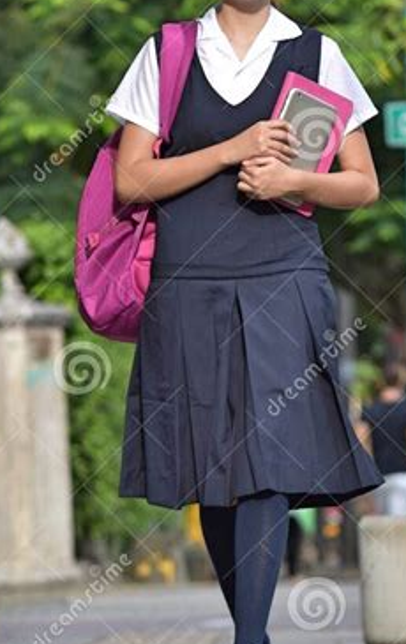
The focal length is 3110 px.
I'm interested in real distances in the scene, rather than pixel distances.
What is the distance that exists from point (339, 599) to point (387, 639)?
7.49 m

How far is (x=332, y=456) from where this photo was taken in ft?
25.0

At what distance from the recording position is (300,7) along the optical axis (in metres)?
27.6

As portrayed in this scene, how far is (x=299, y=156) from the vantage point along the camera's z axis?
753 centimetres

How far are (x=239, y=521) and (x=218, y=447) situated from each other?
7.4 inches

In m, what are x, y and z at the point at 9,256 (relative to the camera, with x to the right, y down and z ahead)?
(-1.55, -0.52, 24.91)

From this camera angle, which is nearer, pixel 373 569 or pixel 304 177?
pixel 304 177

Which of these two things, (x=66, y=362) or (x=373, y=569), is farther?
(x=66, y=362)

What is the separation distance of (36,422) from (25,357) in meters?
0.57

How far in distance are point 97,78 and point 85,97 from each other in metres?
0.65

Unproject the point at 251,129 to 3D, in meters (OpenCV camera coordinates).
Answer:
(0.12, -0.46, 7.50)

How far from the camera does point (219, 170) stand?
7.57m

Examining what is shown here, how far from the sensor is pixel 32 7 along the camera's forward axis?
1162 inches

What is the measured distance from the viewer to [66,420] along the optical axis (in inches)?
966

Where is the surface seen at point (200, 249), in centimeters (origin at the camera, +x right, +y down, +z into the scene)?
(-1, -18, 769)

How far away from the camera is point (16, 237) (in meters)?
25.0

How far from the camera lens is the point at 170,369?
769cm

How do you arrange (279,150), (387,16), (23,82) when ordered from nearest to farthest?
(279,150), (387,16), (23,82)

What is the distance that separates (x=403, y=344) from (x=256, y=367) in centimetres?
2804

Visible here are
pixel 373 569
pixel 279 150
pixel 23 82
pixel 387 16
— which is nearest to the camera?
pixel 279 150

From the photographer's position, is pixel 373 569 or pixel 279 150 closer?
pixel 279 150

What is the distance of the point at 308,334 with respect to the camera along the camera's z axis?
7.67 m

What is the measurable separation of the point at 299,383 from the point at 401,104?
11.8 metres
